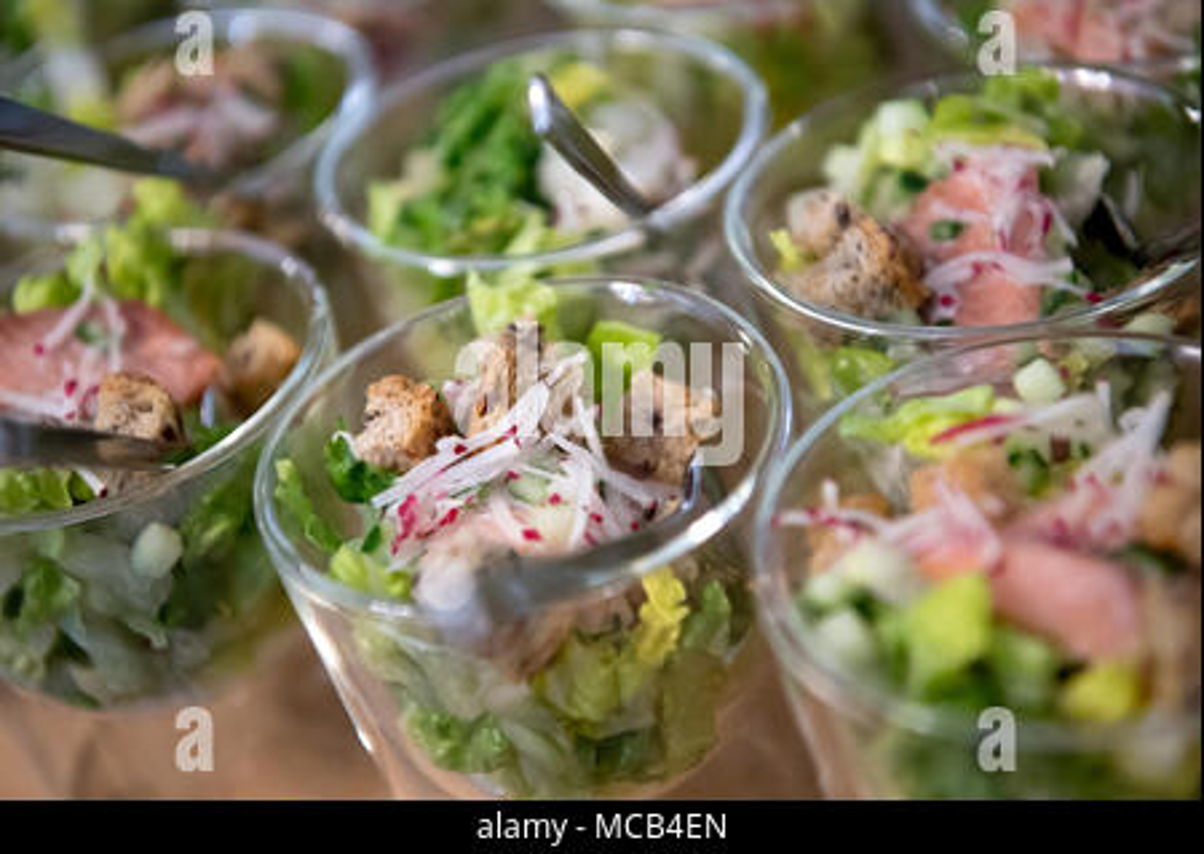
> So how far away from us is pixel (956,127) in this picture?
38.4 cm
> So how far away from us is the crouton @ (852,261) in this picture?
35.0 cm
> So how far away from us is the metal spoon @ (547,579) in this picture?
30.7 cm
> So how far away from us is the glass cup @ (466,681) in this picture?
31.3 cm
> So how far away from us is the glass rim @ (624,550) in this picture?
30.9 cm
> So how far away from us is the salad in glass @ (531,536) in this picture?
32.0 cm
